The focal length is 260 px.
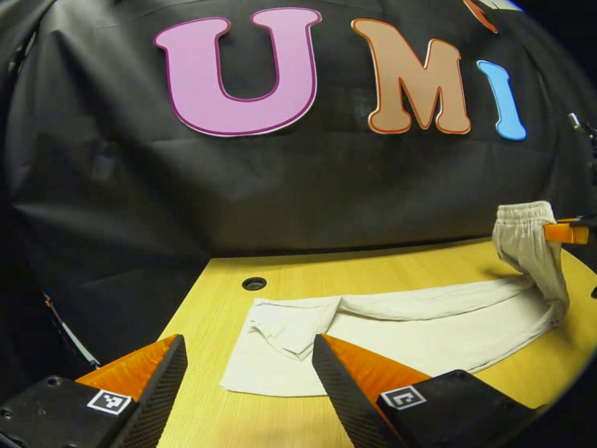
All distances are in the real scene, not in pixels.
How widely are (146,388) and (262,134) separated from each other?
18.32 inches

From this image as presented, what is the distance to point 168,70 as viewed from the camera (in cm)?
35.7

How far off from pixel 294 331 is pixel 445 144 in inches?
21.43

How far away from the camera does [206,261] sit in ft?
2.058

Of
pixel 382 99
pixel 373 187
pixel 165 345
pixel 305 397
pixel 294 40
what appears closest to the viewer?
pixel 165 345

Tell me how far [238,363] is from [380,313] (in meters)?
0.235

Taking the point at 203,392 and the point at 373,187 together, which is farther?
the point at 373,187

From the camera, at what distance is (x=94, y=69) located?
30.5cm

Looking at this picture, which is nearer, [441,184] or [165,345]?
[165,345]

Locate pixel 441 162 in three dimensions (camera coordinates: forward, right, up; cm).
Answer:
(52.4, 34.4, 16.0)

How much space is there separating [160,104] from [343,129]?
358 millimetres

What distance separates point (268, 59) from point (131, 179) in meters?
0.395

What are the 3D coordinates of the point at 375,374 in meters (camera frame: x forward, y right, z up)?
(0.094, 0.039, -0.075)

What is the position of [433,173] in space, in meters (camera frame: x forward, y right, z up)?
(0.536, 0.323, 0.131)

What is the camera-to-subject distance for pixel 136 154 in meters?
0.427

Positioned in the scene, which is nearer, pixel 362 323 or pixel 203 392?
pixel 203 392

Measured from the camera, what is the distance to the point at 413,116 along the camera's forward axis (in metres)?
0.464

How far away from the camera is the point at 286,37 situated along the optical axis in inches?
14.06

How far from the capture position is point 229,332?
1.200ft

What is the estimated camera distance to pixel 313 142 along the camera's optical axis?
47.3 cm

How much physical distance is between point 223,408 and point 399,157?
57.7cm

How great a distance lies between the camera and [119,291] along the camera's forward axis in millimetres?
529

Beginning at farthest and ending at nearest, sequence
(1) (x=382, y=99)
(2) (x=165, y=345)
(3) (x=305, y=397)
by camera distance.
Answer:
(1) (x=382, y=99)
(3) (x=305, y=397)
(2) (x=165, y=345)
